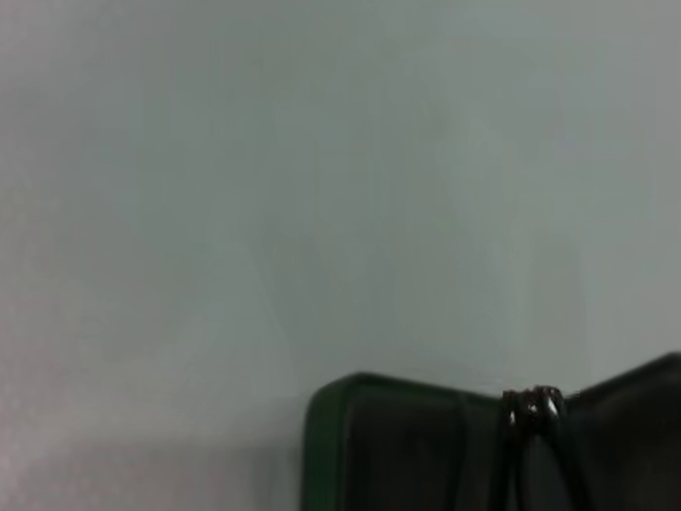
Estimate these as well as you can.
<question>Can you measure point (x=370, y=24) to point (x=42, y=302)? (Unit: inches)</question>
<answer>4.8 in</answer>
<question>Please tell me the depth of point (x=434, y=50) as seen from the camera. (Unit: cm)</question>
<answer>27.7 cm</answer>
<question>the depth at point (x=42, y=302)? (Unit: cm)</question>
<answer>19.5 cm</answer>
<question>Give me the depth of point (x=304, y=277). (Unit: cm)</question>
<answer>23.1 cm</answer>
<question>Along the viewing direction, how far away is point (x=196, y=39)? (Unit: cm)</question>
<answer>23.2 cm</answer>
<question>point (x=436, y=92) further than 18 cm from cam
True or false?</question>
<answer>true</answer>
